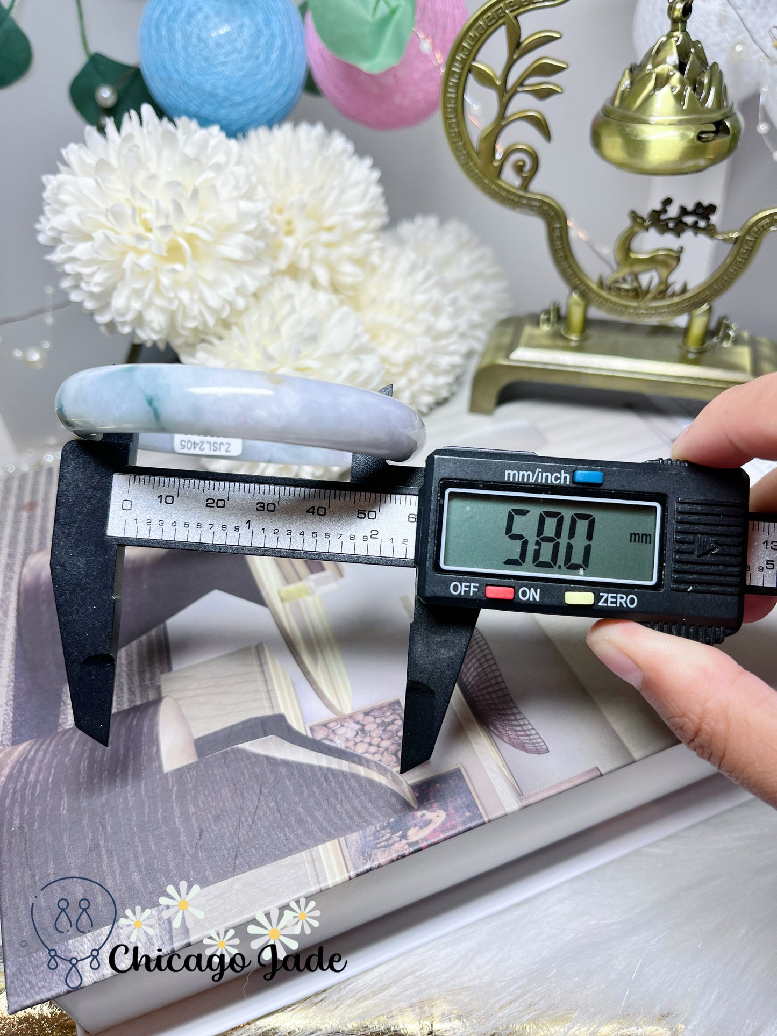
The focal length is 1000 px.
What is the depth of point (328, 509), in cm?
21.8
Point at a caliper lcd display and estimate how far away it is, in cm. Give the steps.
Position in the image: (550, 536)
Opposite edges: (442, 529), (658, 544)
Span in pixels = √((658 − 442)² + (544 − 529)²) = 217 px
Actual span ≈ 4.6 cm
Depth = focal length × actual span ÷ span in pixels = 1000 × 4.6 ÷ 217 = 21.2 cm
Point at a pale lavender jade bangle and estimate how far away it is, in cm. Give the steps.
Position in the image: (240, 407)
Opposite edges: (59, 392), (423, 426)
Span in pixels = √((423 − 59)² + (426 − 392)²) = 366 px
Actual span ≈ 6.9 cm
Depth = focal length × actual span ÷ span in pixels = 1000 × 6.9 ÷ 366 = 18.9 cm
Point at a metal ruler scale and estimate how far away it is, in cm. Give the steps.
Position in the image: (265, 518)
Opposite edges: (110, 506), (414, 527)
Span in pixels = √((414 − 110)² + (527 − 506)²) = 305 px
Actual span ≈ 6.7 cm
Depth = focal length × actual span ÷ span in pixels = 1000 × 6.7 ÷ 305 = 22.0 cm
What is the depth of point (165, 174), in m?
0.257
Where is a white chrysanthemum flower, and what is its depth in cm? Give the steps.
Position in the image: (157, 227)
Opposite edges: (66, 148), (244, 301)
Span in pixels = √((244 − 66)² + (301 − 148)²) = 235 px
Actual span ≈ 6.1 cm
Depth = focal length × actual span ÷ span in pixels = 1000 × 6.1 ÷ 235 = 26.0 cm
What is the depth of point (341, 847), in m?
0.215
